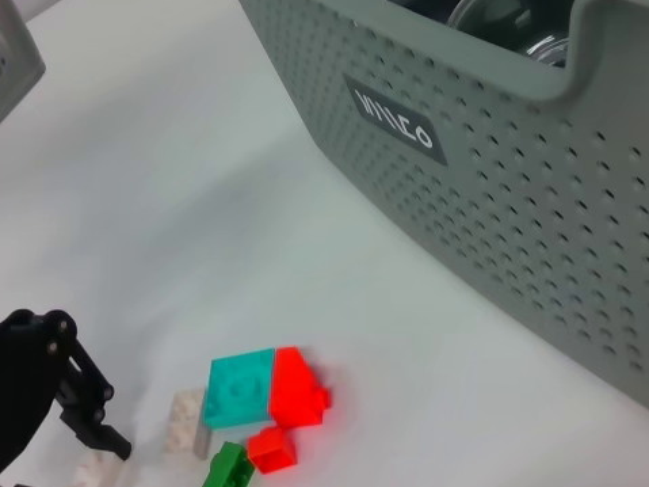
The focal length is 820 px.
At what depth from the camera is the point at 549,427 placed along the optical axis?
0.990 feet

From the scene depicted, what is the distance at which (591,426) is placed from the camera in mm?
296

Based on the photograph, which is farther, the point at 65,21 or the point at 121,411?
the point at 65,21

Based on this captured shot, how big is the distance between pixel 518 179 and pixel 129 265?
268mm

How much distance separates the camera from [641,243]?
21.3 cm

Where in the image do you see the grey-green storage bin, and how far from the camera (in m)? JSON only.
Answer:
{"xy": [520, 171], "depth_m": 0.236}

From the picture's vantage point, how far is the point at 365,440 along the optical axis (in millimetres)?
327

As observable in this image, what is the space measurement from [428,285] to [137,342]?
150 mm

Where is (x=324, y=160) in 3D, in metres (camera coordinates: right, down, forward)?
(0.000, -0.045, 0.444)

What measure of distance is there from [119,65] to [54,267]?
0.195m

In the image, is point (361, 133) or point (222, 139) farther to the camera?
point (222, 139)

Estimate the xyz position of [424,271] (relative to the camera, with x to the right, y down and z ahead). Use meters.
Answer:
(0.045, 0.013, 0.369)

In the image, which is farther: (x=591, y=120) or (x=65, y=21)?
(x=65, y=21)

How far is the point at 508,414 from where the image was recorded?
1.019 feet

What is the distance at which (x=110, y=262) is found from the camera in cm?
45.8

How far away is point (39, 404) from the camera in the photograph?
0.974ft

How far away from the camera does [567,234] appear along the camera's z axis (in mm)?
240

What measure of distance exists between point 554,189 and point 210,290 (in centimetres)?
22.5
